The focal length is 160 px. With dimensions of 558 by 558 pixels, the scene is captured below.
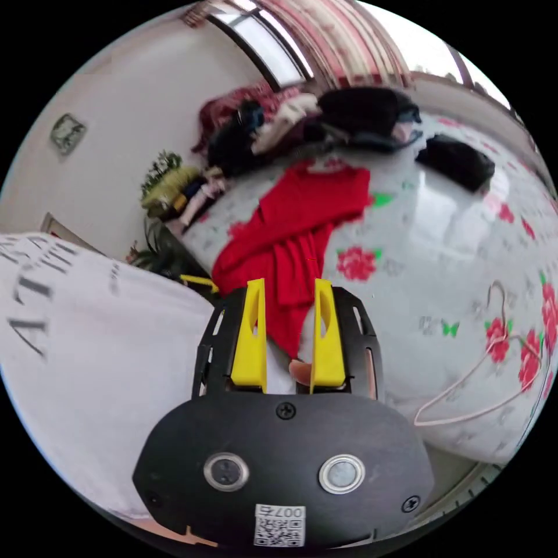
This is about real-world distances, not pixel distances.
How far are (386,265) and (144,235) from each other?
1.59 m

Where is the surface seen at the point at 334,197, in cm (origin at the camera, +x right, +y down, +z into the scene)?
(14.1, -22.2, 36.7)

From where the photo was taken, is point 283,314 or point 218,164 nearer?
point 283,314

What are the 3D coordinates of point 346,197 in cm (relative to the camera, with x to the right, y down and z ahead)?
(16.4, -21.3, 34.6)

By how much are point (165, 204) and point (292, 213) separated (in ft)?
1.78

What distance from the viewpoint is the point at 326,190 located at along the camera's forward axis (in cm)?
39.9

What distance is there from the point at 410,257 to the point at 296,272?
21.4cm

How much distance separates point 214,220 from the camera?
631 millimetres

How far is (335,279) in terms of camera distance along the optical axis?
0.28 m

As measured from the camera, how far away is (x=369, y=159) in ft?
1.34

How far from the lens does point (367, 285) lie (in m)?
0.25

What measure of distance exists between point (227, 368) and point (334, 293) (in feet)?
0.24

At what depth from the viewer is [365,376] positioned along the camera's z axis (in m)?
0.06

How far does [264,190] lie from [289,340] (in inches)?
21.92

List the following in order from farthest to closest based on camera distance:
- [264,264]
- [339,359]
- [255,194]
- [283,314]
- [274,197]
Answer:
[255,194]
[274,197]
[264,264]
[283,314]
[339,359]

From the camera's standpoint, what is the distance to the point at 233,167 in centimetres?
74.9

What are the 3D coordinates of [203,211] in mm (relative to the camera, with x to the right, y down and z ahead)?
(-391, -371, 730)

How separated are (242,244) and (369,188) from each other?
0.38m

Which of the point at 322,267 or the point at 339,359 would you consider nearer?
the point at 339,359

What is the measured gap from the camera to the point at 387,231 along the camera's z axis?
27.0 cm

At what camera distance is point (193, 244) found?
0.61 metres

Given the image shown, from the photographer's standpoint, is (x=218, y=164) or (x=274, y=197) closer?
(x=274, y=197)

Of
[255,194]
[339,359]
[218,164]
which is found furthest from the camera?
[218,164]
